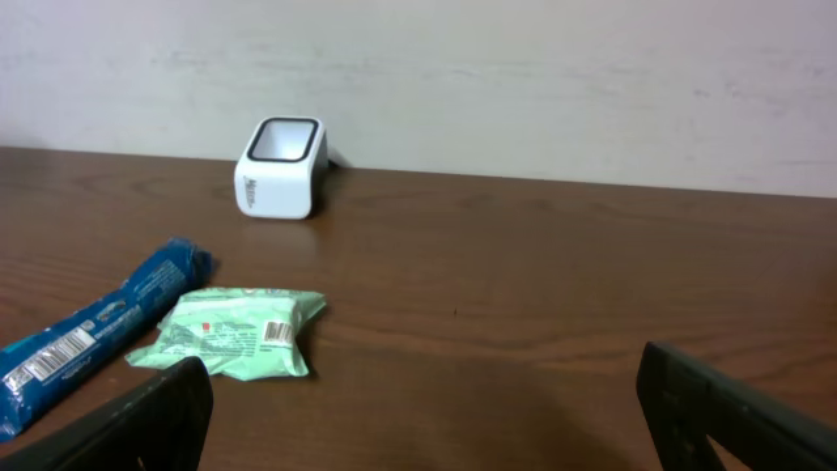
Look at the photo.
Where is the blue packet at (x=50, y=360) left-right relative to the gripper fingers, and how far?
[1] 24 centimetres left [2] 24 centimetres right
1
In which direction and by how much should the end effector translate sideways to align with the mint packet at (x=230, y=326)?
[1] 13 centimetres left [2] 13 centimetres right
1
How much reach is still needed along the approach axis to get level with the blue packet at (x=50, y=360)?
[1] 14 centimetres [2] 7 centimetres [3] 29 centimetres [4] 4 centimetres
1
What advance is still needed to bring the fingertips level with the mint packet at (x=230, y=326)?
[1] 8 centimetres [2] 26 centimetres [3] 11 centimetres [4] 17 centimetres
4
